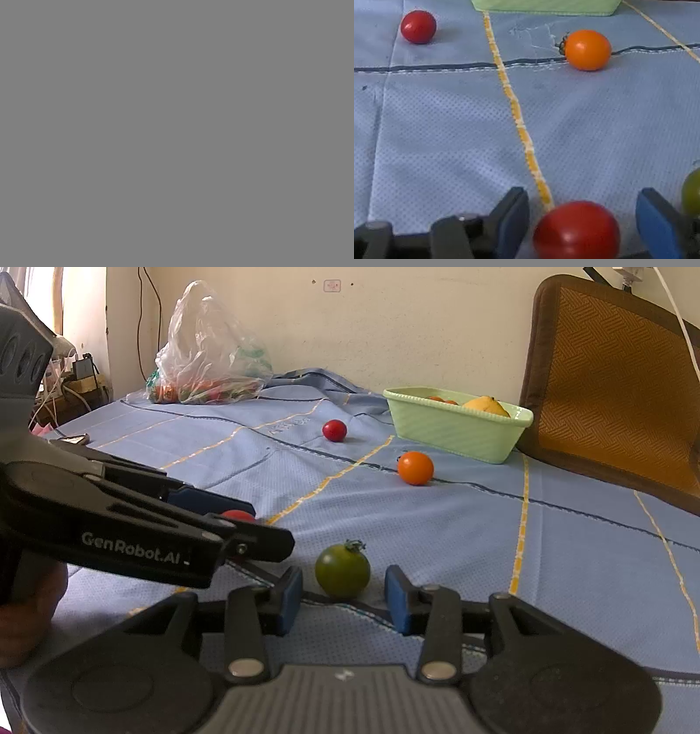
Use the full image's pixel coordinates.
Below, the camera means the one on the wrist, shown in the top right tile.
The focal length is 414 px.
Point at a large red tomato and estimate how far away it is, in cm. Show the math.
Pixel: (576, 238)
Edges: (537, 254), (618, 225)
Apparent size = sqrt((618 - 537)^2 + (254 - 225)^2) = 86 px
Real size: about 3.0 cm
Depth = focal length * real size / apparent size = 414 * 3.0 / 86 = 14.4 cm
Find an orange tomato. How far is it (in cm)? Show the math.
Pixel: (588, 49)
Edges: (563, 50), (611, 50)
Apparent size = 611 - 563 = 48 px
Real size: about 3.1 cm
Depth = focal length * real size / apparent size = 414 * 3.1 / 48 = 26.7 cm
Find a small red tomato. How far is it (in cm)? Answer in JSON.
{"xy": [419, 27], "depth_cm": 26.3}
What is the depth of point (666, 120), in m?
0.234
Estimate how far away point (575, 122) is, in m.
0.219
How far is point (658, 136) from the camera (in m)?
0.220
